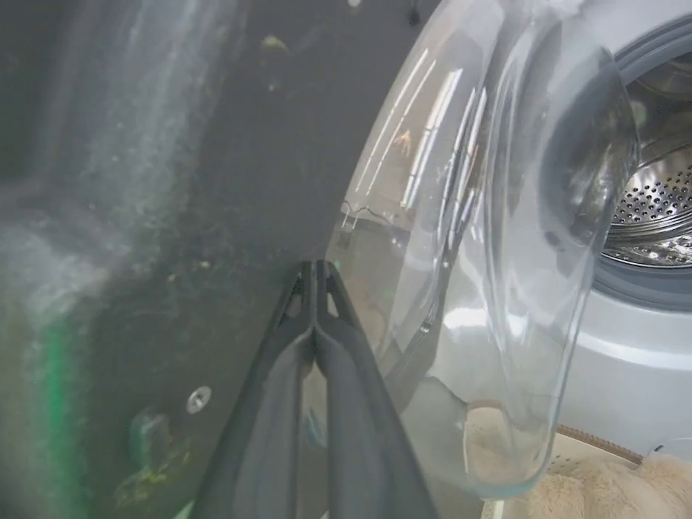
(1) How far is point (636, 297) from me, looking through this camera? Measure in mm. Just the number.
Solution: 475
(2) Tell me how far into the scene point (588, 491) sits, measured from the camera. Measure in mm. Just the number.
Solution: 439
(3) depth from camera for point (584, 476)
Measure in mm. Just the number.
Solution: 464
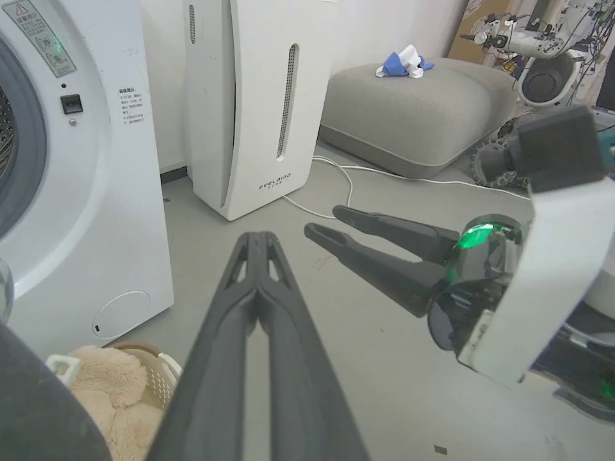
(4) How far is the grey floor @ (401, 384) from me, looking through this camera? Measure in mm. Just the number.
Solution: 672
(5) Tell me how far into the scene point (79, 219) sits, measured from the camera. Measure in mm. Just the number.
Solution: 416
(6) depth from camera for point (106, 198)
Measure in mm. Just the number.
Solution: 419
